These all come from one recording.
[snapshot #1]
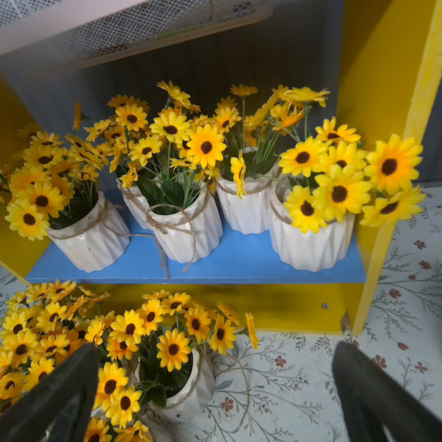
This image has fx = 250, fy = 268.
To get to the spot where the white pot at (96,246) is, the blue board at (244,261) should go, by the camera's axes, 20.3 cm to the left, 1.6 cm up and 2.6 cm forward.
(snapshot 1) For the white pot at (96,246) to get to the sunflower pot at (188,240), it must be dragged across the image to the right.
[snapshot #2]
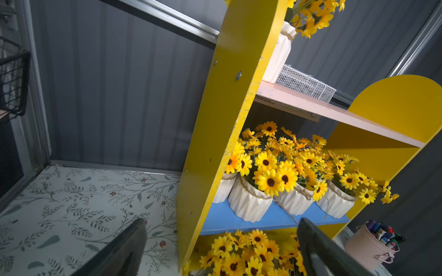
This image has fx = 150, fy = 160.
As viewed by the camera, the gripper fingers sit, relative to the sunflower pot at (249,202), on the left.
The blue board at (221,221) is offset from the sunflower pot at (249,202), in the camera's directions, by 5.8 cm to the left, 3.8 cm down and 0.2 cm back.
